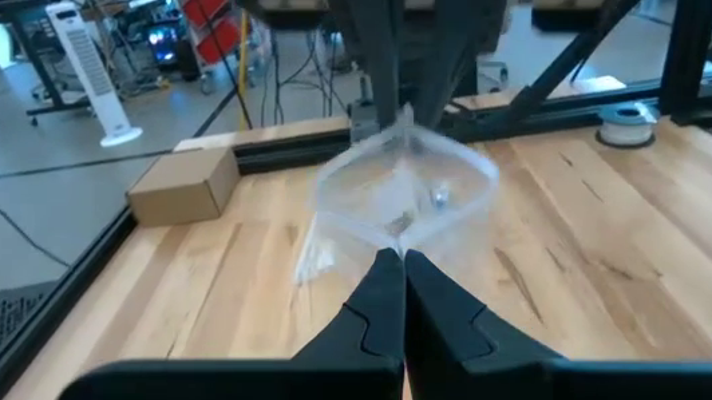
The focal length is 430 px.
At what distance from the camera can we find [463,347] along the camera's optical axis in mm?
62

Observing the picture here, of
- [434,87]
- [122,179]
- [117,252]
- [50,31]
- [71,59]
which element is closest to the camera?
[434,87]

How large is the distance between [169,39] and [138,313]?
389.2 cm

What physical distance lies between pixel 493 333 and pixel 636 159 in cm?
53.1

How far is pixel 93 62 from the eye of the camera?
2.836 metres

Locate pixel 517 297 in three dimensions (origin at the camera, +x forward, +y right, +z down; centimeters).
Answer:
(35.0, 13.1, 7.9)

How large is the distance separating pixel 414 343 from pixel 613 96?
65.1cm

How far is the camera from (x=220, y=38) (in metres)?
3.494

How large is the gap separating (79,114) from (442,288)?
4.663m

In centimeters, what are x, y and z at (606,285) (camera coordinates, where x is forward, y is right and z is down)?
(34.5, 20.3, 6.9)

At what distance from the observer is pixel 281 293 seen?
1.315 ft

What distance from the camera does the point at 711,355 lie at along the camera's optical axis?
279 mm

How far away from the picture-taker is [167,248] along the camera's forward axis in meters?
0.497

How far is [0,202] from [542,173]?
3047mm

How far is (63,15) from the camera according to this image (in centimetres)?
270.6

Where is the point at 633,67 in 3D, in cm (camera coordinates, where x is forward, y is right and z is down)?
(263.2, 172.1, -82.1)

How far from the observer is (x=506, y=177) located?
51.0 cm

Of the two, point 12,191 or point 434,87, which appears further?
point 12,191

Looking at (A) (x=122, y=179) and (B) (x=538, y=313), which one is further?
(A) (x=122, y=179)

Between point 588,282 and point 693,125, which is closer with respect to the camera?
point 588,282

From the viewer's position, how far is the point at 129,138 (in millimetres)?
3143

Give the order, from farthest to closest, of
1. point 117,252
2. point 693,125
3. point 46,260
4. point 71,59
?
1. point 71,59
2. point 46,260
3. point 693,125
4. point 117,252

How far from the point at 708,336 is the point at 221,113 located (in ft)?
10.899
